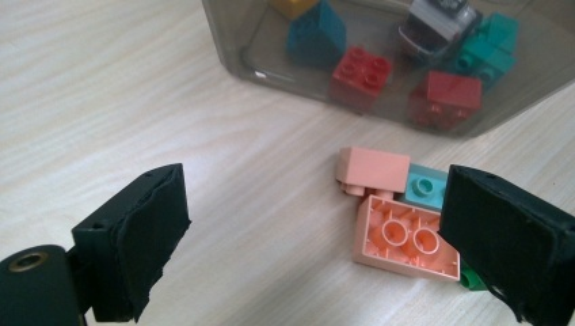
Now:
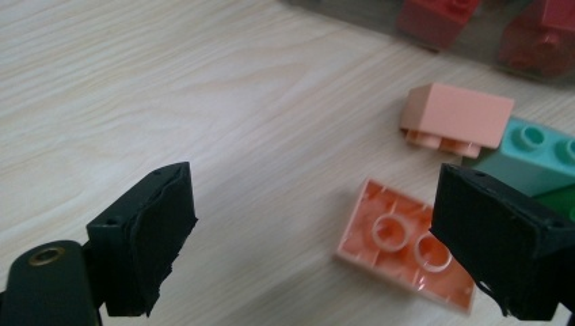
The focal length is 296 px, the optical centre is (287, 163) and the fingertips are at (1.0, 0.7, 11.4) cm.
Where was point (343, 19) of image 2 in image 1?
[285, 90]
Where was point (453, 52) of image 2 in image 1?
[373, 114]
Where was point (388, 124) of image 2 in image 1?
[326, 176]
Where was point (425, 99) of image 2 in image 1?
[348, 159]
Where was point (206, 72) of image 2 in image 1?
[173, 141]
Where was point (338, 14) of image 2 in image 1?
[280, 85]
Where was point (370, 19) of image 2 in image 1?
[306, 88]
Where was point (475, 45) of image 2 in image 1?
[389, 108]
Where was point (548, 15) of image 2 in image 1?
[431, 93]
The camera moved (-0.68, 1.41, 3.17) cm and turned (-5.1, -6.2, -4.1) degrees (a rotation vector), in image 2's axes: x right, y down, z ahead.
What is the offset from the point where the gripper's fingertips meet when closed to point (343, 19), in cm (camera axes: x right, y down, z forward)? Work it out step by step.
Match in image 1: (285, 90)
Lens distortion: small
Corrected for the turn = (285, 90) rotated by (5.1, 6.2, 4.1) degrees = (324, 62)
Disparity in y = 62 - 19 = 43 px
Pixels from centre = 62 - 163 = -101 px
Depth = (focal length · move down - pixels from centre · move ahead) / disparity = (296 · 1.41 - (-101) · 3.17) / 43 = (417.36 - (-320.17)) / 43 = 737.53 / 43 = 17.2 cm
Right of the camera = (x - centre x) · depth / focal length = (343 - 287) · 17.2 / 296 = 3.3 cm
Down from the camera = (y - centre y) · depth / focal length = (19 - 163) · 17.2 / 296 = -8.4 cm
From the fingertips = (right, down, depth) - fingertips = (3.3, -8.4, 17.2) - (1.0, 0.7, 11.4) = (2.3, -9.1, 5.8) cm
Would the fingertips close on that exact spot? no
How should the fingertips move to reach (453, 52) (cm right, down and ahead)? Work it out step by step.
Match in image 1: (373, 114)
Lens distortion: small
Corrected for the turn = (373, 114) rotated by (5.1, 6.2, 4.1) degrees = (416, 92)
Disparity in y = 92 - 52 = 40 px
Pixels from centre = 92 - 163 = -71 px
Depth = (focal length · move down - pixels from centre · move ahead) / disparity = (296 · 1.41 - (-71) · 3.17) / 40 = (417.36 - (-225.07)) / 40 = 642.43 / 40 = 16.1 cm
Right of the camera ≈ 9.2 cm
Down from the camera ≈ -6.1 cm
From the fingertips = (right, down, depth) - fingertips = (9.2, -6.1, 16.1) - (1.0, 0.7, 11.4) = (8.2, -6.8, 4.7) cm
Would the fingertips close on that exact spot? no
